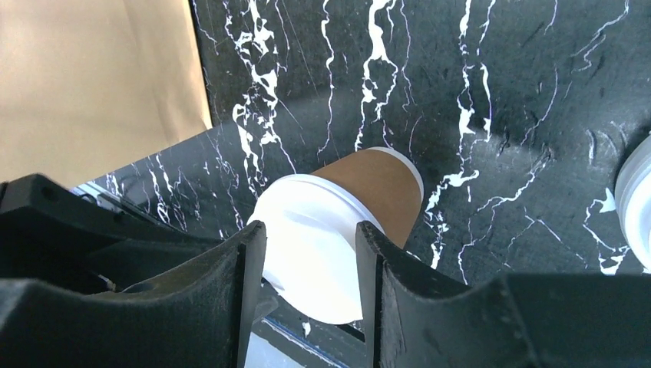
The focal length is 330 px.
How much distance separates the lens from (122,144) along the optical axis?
0.26 metres

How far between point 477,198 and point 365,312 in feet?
0.45

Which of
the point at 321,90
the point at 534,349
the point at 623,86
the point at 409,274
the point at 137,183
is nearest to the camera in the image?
the point at 534,349

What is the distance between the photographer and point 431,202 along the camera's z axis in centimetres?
23.5

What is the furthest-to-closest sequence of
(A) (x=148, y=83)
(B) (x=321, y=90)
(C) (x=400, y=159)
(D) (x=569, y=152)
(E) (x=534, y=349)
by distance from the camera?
(A) (x=148, y=83) > (B) (x=321, y=90) > (C) (x=400, y=159) > (D) (x=569, y=152) > (E) (x=534, y=349)

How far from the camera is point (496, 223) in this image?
0.21 m

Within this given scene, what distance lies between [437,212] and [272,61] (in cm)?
16.9

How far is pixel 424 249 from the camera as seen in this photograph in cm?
25.5

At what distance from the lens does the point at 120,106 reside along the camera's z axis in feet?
0.83

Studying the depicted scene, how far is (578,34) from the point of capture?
0.15 meters

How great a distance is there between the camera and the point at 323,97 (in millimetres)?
247

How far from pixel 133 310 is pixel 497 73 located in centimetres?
19.4

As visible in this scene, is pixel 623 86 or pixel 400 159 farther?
pixel 400 159

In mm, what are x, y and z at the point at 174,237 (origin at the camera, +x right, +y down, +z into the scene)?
(-83, 27, 182)

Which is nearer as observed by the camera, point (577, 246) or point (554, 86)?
point (554, 86)

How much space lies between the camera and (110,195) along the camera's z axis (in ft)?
1.93

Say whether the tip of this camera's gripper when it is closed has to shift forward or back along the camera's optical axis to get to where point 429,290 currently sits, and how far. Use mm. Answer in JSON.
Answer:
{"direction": "back", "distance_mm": 79}

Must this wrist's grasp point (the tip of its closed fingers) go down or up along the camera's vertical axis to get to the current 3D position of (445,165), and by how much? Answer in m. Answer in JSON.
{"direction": "up", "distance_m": 0.032}

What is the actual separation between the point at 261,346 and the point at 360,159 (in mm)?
410

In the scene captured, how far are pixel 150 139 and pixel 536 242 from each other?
30.0 cm

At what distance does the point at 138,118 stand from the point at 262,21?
127 millimetres

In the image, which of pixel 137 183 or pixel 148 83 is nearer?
pixel 148 83

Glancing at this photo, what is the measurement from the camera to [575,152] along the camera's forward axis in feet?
0.57

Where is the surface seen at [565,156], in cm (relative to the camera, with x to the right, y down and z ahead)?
(12.8, -1.6, 17.7)

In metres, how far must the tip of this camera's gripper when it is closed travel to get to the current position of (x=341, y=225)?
0.02

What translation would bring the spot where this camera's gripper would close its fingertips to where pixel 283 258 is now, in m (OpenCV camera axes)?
(-0.015, 0.020, 0.028)

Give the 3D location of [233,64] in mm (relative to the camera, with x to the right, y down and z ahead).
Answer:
(-79, -105, 282)
